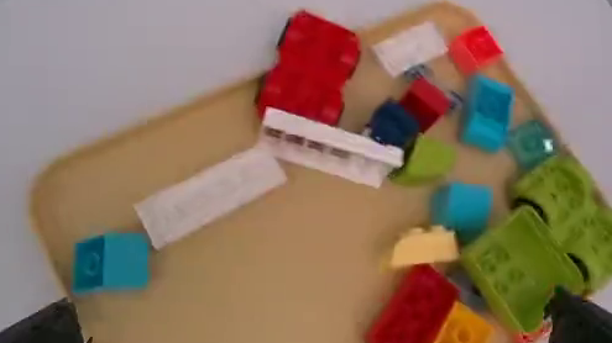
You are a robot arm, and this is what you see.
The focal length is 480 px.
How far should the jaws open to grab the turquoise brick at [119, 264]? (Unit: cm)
4.4 centimeters
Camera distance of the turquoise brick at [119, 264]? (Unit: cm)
28.2 centimeters
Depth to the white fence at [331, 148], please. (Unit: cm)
33.8 centimeters
